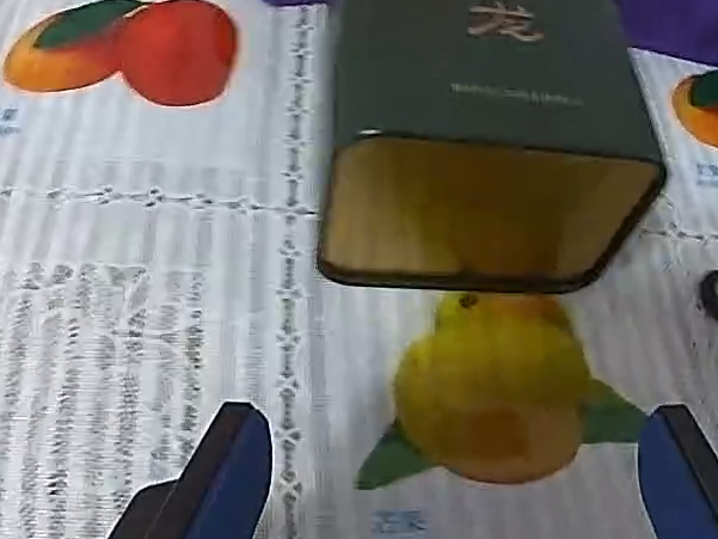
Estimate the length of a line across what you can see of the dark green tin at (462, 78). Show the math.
Physical span ≈ 7.5 cm
Edge pixels: (329, 74), (641, 85)
Span in the image = √((641 − 329)² + (85 − 74)²) = 312 px
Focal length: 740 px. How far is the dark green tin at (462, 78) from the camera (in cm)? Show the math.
Distance from the camera = focal length × physical span / span in the image = 740 × 7.5 / 312 = 17.8 cm
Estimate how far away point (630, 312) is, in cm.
21.4
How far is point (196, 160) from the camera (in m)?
0.21
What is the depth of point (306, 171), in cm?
21.5
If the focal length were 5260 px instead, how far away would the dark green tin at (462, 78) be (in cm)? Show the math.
Distance from the camera = focal length × physical span / span in the image = 5260 × 7.5 / 312 = 126.4 cm
